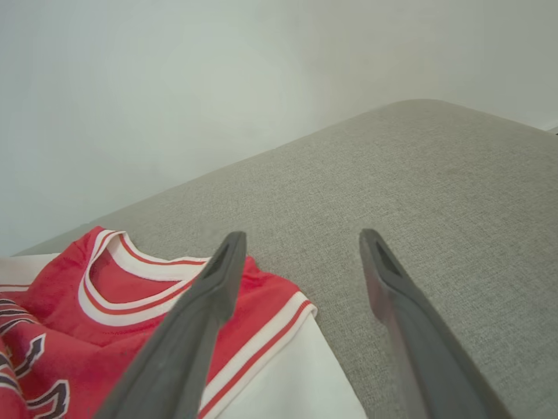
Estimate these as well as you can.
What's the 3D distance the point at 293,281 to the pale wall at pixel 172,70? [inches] 18.1 inches.
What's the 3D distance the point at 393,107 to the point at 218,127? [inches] 12.3 inches.
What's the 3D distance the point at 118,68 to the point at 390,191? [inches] 19.0 inches.
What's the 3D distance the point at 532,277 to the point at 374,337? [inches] 3.6 inches.
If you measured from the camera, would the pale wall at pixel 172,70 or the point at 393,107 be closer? The point at 393,107.
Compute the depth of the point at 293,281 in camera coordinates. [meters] 0.186 meters.
